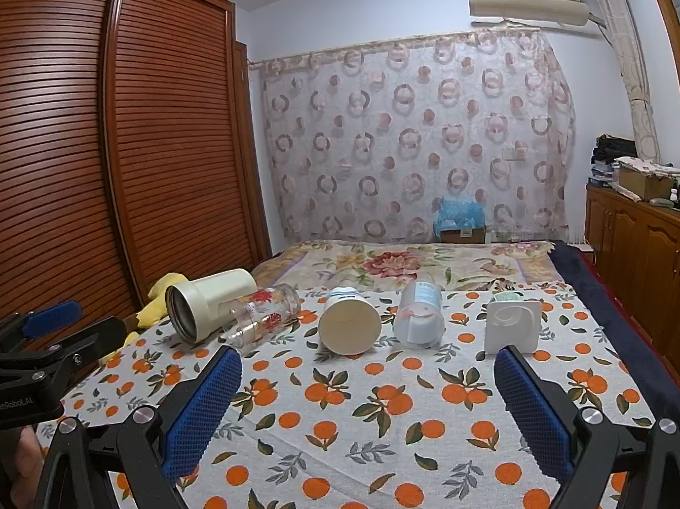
Which is at a greater distance from the camera, the translucent plastic cup at pixel 420,314 or the floral blanket at pixel 410,266?
the floral blanket

Which is at a greater distance from the camera, the cream steel-lined tumbler at pixel 208,306 or the white square-based cup at pixel 512,324?
the cream steel-lined tumbler

What does the paper cup at pixel 349,324 measure across, in m? A rough figure will do.
0.07 m

how far away is the paper cup at pixel 349,324 from the camera in this shot
[m] A rough figure will do.
0.35 m

